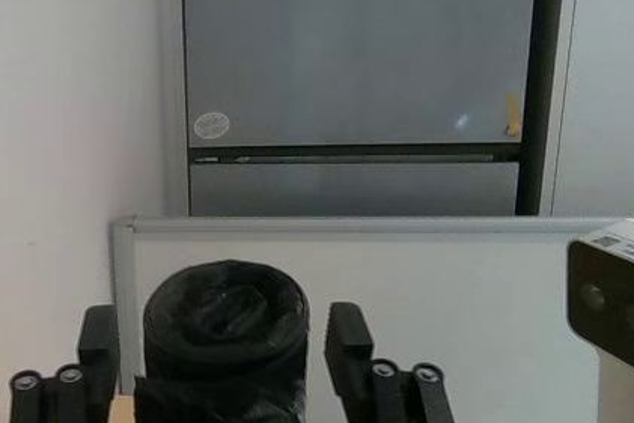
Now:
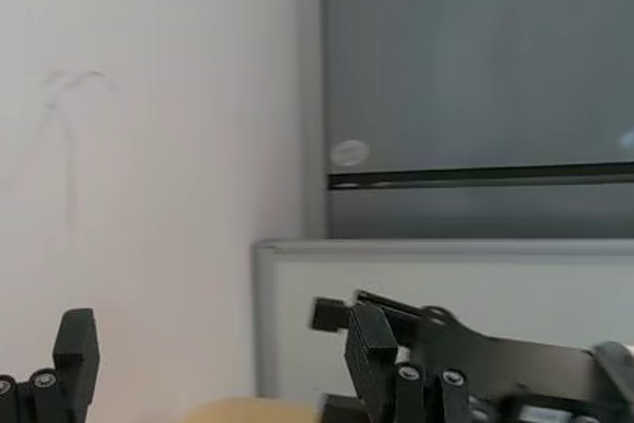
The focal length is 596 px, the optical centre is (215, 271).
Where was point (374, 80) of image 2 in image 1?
[234, 52]
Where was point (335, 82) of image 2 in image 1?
[195, 51]
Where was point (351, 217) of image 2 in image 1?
[213, 192]
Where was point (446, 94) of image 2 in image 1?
[304, 69]
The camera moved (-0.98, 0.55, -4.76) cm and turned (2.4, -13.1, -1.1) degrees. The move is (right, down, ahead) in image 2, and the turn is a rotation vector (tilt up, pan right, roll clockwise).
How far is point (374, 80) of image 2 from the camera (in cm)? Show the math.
In image 1: (234, 52)
Lens distortion: small
Without the rotation = (234, 52) rotated by (-2.4, 13.1, 1.1) degrees = (377, 75)
Shift in y = 75 - 80 = -5 px, too small to triangulate
Depth ≈ 126.0 cm
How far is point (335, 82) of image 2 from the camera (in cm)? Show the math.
In image 1: (195, 51)
Lens distortion: small
Without the rotation = (195, 51) rotated by (-2.4, 13.1, 1.1) degrees = (336, 76)
Shift in y = 76 - 82 = -6 px, too small to triangulate
Depth ≈ 128.7 cm
